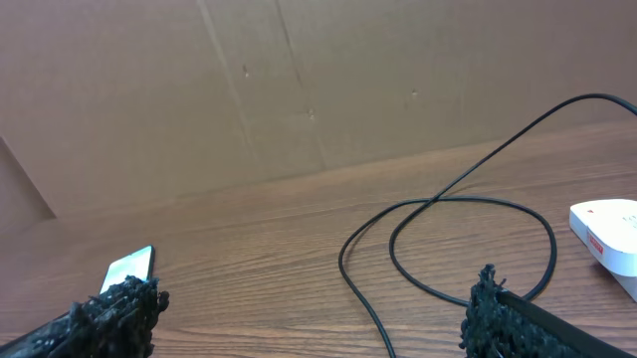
forward gap from fingertips along the tool axis to the white plug (millimeters)	184
the white plug lateral offset from the fingertips (millimeters; use signs: + is right)	265
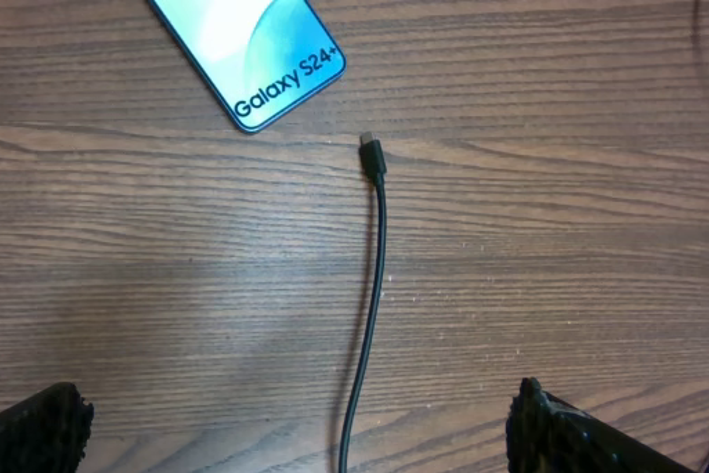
forward gap from fingertips along the tool axis to the slim rectangular phone (millimeters)	204
the slim rectangular phone lateral offset from the fingertips (millimeters; count right as positive)	-25
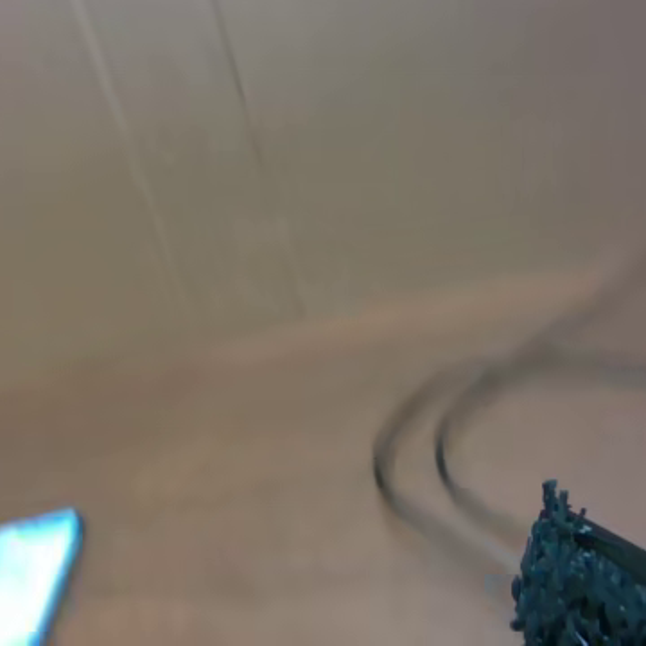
forward gap from fingertips along the tool axis to the phone (millimeters)	201
the phone lateral offset from the fingertips (millimeters; use signs: + is right)	-161
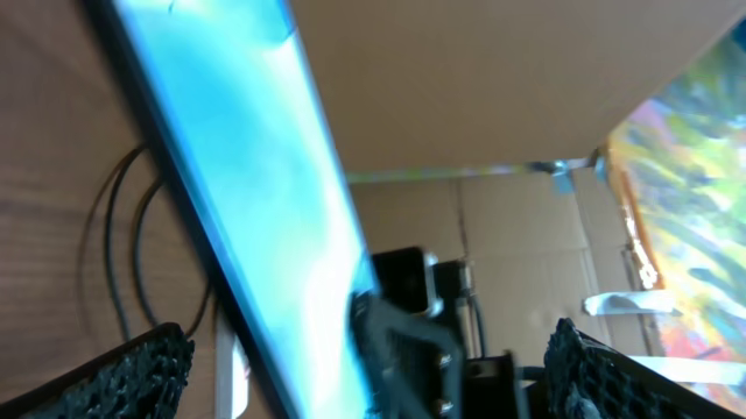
forward gap from fingertips along the tool axis to the slim rectangular phone at (205, 56) (millimeters)	18
the slim rectangular phone at (205, 56) lateral offset from the fingertips (millimeters; count right as positive)	-36
